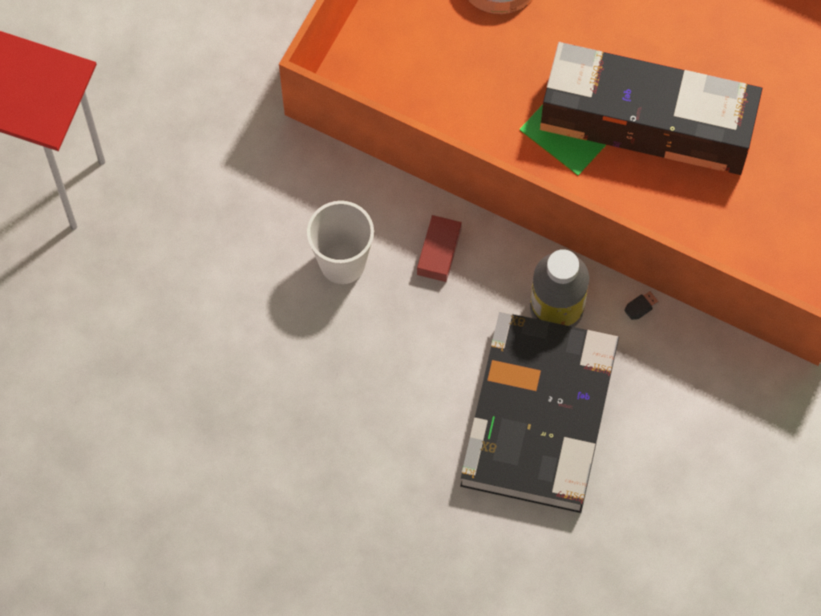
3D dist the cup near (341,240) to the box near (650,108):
1 foot.
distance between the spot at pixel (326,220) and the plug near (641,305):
1 foot.
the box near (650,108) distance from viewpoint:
8 feet.
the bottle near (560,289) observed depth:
8 feet.
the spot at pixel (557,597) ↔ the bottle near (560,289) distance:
1 foot.
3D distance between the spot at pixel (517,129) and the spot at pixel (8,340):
2 feet.
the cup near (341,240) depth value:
8 feet.
